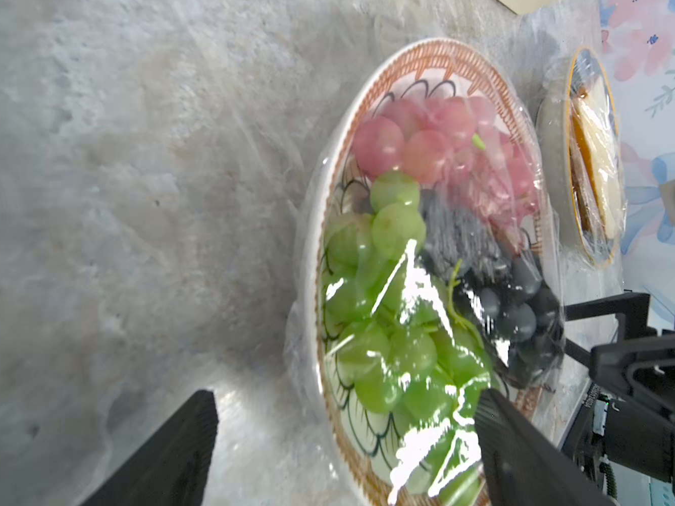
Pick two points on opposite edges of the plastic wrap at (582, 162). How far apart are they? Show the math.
Physical size ≈ 17.6 cm
Edge pixels: (567, 58), (598, 265)
Size in the image = √((598 - 567)² + (265 - 58)²) = 209 px
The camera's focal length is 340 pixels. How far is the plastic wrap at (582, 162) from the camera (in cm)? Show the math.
Distance = focal length × physical size / size in the image = 340 × 17.6 / 209 = 28.6 cm
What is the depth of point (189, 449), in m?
0.077
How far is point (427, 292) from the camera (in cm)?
12.2
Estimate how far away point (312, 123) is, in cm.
14.5
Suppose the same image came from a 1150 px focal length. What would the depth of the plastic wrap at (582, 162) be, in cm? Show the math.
Distance = focal length × physical size / size in the image = 1150 × 17.6 / 209 = 96.8 cm
